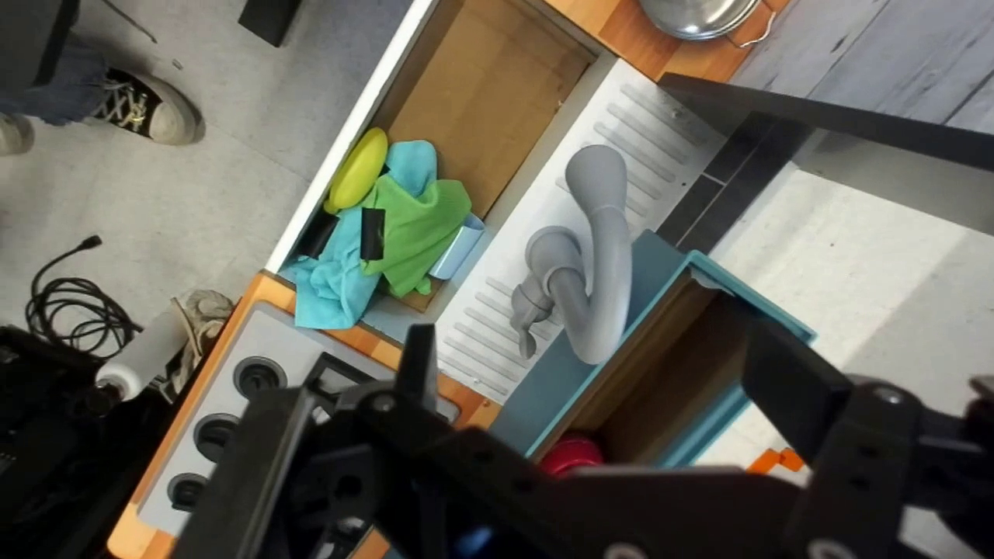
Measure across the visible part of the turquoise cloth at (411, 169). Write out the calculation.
Real size ≈ 4.7 cm
Endpoints: (389, 169), (436, 169)
Size in pixels = 436 - 389 = 47 px
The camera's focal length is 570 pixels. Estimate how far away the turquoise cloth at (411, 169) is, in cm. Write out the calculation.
Depth = focal length × real size / size in pixels = 570 × 4.7 / 47 = 57.0 cm
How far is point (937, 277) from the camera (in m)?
0.416
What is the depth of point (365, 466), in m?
0.113
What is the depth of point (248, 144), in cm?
106.5
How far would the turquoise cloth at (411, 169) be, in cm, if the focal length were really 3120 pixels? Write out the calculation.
Depth = focal length × real size / size in pixels = 3120 × 4.7 / 47 = 312.0 cm
